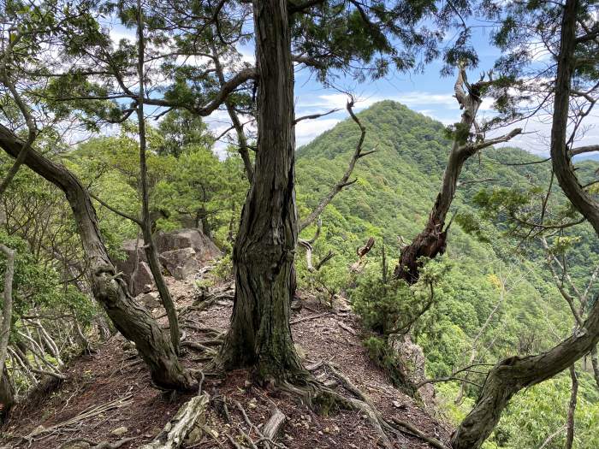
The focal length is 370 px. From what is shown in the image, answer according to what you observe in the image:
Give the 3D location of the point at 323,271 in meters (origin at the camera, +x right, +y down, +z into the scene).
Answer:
(0.45, 0.89, 6.93)

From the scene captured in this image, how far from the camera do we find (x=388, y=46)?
3.87m

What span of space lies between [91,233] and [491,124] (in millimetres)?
4303

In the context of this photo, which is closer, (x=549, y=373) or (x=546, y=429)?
(x=549, y=373)

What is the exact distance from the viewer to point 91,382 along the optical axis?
3.98 m

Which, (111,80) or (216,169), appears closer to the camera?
(111,80)

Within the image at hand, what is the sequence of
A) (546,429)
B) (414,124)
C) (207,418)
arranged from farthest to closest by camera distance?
(414,124), (546,429), (207,418)

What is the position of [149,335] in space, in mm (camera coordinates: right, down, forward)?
(-1074, 796, 2611)

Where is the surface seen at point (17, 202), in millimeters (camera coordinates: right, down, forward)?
(-5263, -415, 6816)

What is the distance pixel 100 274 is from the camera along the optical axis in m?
2.45

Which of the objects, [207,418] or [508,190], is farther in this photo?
[508,190]

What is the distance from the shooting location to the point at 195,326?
16.7 ft

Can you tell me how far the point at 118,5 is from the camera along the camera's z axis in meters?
3.49

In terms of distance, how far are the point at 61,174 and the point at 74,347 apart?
14.2ft

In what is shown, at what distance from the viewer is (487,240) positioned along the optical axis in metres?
5.02

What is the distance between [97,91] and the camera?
3.54 meters

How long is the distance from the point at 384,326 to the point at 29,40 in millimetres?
5574

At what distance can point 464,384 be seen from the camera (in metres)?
11.2

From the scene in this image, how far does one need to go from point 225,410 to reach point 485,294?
27493 mm

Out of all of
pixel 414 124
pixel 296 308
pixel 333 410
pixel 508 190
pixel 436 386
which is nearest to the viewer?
pixel 333 410

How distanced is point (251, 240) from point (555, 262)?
26.3ft

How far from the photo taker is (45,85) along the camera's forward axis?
148 inches

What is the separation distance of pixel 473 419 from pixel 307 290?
14.1ft
